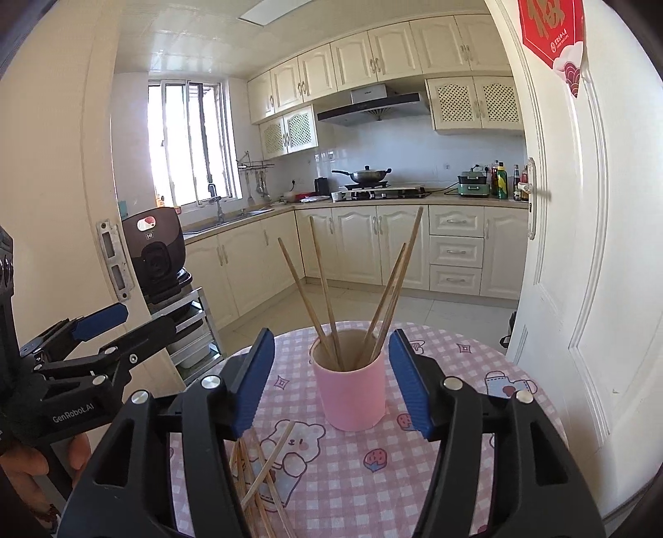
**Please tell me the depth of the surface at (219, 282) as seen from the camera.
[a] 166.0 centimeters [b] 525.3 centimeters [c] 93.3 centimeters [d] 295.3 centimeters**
[a]

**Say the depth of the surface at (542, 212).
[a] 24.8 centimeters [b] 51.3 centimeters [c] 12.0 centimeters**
[b]

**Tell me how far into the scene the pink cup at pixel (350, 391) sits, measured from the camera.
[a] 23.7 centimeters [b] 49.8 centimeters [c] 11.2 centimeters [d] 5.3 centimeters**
[a]

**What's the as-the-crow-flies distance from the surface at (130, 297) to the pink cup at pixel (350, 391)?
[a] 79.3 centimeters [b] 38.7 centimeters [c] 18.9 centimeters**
[b]

